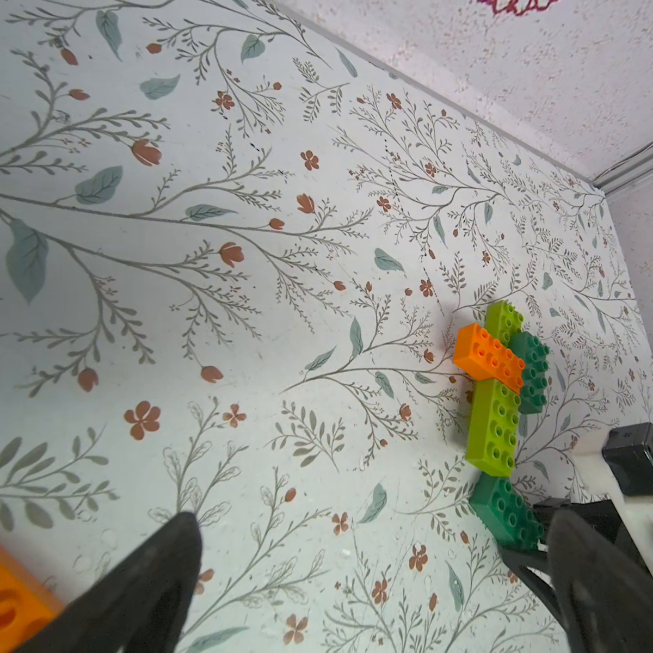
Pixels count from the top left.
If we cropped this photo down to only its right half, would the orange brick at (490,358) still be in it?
Yes

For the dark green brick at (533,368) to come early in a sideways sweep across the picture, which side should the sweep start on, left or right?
Right

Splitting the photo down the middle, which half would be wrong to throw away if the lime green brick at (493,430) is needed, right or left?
Right

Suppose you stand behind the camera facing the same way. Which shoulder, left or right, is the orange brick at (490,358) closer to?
Right

